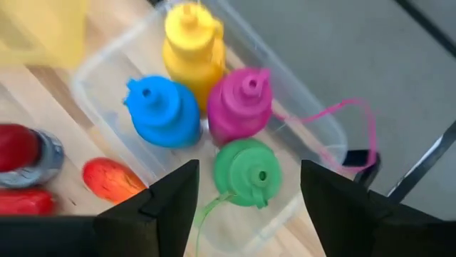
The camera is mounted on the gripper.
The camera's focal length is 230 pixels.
1. If the image were spun half a turn in its own plane, would the blue bottle located at (160, 102) lie to the left or right of the green bottle located at (247, 172)?
right
2. If the image were flipped so that up becomes down, which side of the blue bottle located at (160, 102) would the green bottle located at (247, 172) be on, left or right?
right
